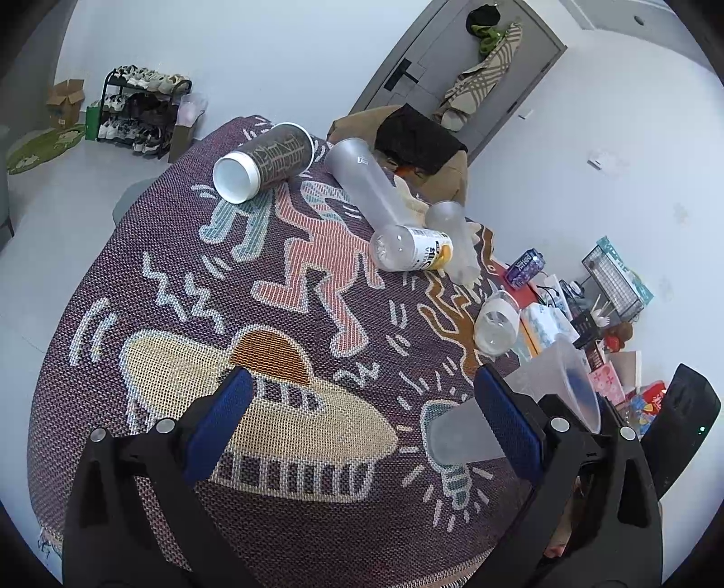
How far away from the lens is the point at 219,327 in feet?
0.67

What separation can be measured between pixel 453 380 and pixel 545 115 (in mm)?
1767

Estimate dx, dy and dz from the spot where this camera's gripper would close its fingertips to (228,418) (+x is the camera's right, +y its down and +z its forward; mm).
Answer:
(-49, 12, -44)

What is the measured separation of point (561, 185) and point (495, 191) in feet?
1.57

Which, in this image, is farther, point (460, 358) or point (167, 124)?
point (167, 124)

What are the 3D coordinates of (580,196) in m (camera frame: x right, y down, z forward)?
(1.011, -0.433, 0.937)

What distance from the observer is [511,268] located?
2.176 ft

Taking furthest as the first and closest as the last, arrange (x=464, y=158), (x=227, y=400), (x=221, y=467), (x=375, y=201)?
(x=464, y=158) > (x=375, y=201) > (x=221, y=467) > (x=227, y=400)

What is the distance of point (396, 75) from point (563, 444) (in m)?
1.82

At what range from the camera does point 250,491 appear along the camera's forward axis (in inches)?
5.48

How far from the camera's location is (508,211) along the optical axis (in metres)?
1.36

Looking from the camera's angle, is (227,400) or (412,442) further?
(412,442)

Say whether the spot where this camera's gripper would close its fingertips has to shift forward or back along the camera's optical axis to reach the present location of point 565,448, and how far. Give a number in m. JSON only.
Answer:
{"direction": "back", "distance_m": 0.080}

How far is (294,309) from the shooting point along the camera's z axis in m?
0.26

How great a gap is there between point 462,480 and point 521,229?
4.422 feet

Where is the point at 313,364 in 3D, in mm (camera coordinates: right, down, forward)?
(-42, 64, 233)

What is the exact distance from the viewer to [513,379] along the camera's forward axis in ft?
0.59

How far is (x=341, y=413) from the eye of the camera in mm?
214

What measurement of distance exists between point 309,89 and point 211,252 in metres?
1.60

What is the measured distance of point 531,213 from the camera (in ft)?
3.96

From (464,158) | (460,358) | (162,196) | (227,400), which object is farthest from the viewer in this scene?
(464,158)

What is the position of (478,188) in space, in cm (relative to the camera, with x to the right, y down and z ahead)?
(76.3, -66.7, 162.7)

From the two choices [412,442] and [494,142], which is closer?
[412,442]

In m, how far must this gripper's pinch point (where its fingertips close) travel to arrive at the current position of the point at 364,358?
0.14

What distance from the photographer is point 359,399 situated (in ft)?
0.77

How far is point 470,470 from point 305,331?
233 millimetres

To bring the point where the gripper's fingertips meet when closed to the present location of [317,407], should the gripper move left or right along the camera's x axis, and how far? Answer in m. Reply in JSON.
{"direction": "left", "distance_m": 0.035}
